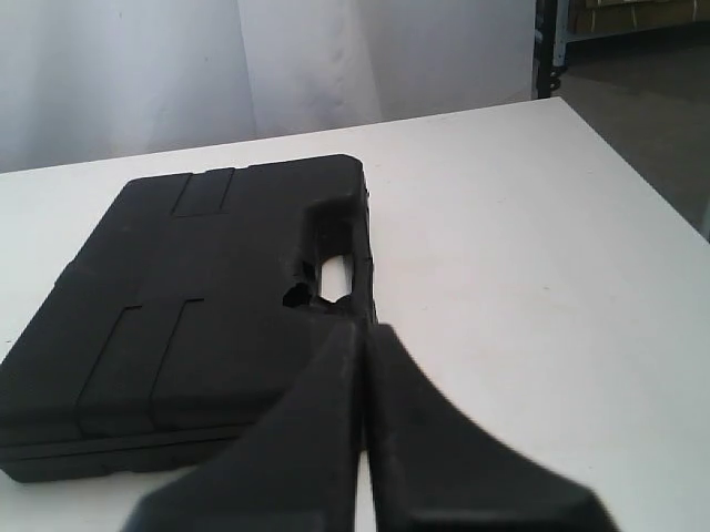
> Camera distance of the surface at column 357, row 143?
I'd say 632mm.
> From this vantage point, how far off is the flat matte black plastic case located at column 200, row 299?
335mm from the camera.
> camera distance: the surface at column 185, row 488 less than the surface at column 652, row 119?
yep
